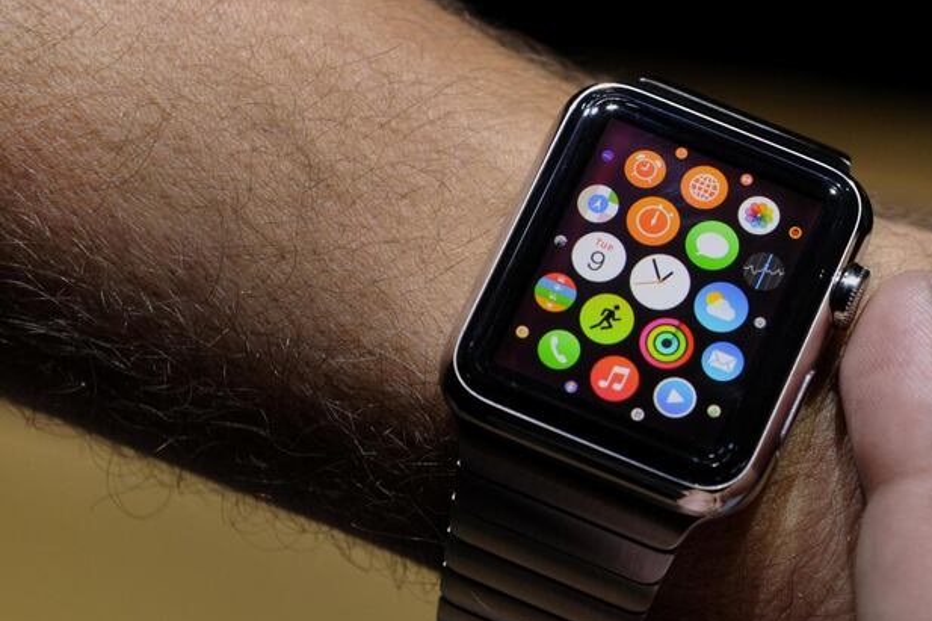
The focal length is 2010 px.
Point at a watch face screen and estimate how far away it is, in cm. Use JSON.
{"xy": [660, 295], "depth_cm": 23.8}
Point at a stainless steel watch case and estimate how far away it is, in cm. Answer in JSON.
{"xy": [790, 387], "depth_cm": 23.2}
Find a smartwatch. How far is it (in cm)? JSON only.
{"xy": [632, 364], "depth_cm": 23.6}
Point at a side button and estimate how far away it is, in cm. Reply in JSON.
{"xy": [796, 405], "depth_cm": 23.4}
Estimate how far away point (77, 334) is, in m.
0.26
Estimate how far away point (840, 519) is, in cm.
24.9
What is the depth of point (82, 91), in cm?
25.2
